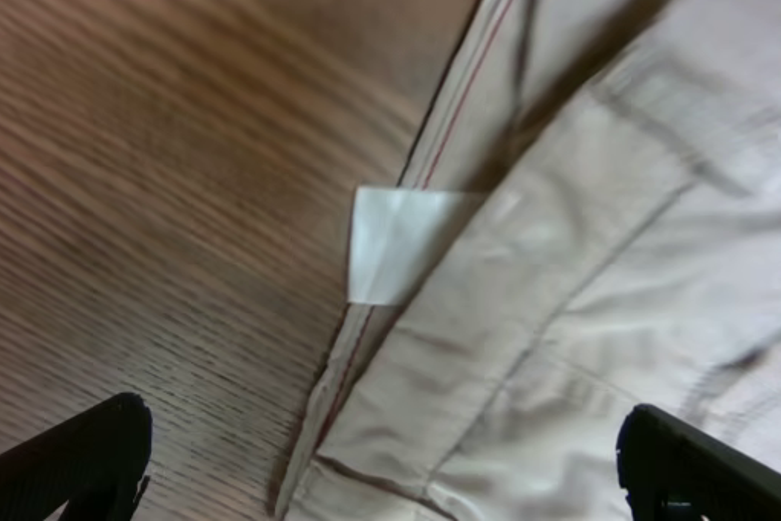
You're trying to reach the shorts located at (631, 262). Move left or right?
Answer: Right.
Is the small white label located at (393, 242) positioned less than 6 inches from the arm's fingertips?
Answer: Yes.
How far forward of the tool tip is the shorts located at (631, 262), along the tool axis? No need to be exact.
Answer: 8 centimeters.
